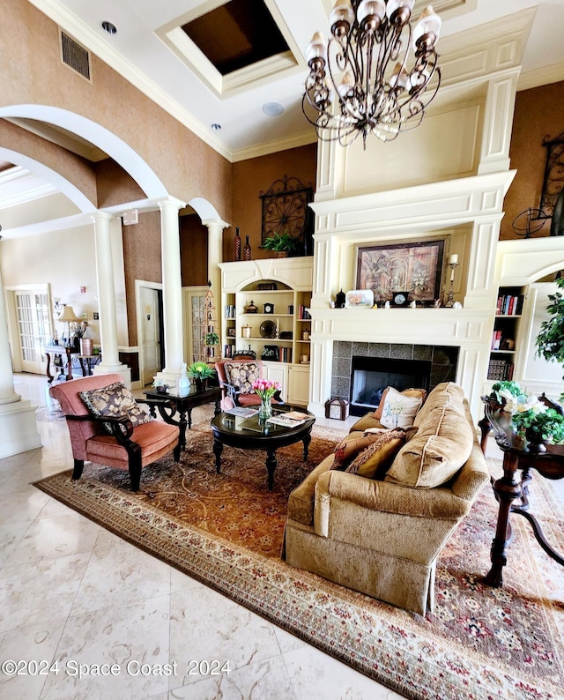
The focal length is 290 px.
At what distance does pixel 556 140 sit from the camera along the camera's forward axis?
11.5ft

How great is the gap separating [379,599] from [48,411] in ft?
16.6

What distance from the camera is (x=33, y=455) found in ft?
9.99

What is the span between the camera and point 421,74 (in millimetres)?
2090

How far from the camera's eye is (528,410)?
163 cm

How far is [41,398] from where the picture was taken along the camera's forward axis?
5.20 meters

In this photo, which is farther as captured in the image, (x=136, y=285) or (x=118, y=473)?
(x=136, y=285)

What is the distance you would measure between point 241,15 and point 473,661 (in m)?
5.36

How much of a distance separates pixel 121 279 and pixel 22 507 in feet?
15.0

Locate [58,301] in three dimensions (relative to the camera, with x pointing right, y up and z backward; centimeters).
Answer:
(-522, 114, -683)

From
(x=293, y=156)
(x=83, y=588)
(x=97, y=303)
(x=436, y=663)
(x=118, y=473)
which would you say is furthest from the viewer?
(x=97, y=303)

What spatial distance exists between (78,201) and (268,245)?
3.30m

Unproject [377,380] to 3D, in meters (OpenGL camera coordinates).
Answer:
(1.45, -0.46, -4.43)

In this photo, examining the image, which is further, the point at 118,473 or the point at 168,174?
the point at 168,174

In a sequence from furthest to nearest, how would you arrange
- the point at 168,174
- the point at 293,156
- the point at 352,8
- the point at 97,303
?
the point at 97,303 > the point at 293,156 > the point at 168,174 > the point at 352,8

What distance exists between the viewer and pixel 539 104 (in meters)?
3.58

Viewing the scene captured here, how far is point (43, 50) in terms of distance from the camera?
8.98ft

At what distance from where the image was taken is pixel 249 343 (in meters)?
5.48

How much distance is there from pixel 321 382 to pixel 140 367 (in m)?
3.85

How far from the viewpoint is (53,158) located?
4.41 m

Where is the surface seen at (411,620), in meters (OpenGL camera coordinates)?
(0.63, -1.32, -1.43)

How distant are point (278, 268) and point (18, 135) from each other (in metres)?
3.95

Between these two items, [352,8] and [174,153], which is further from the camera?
[174,153]
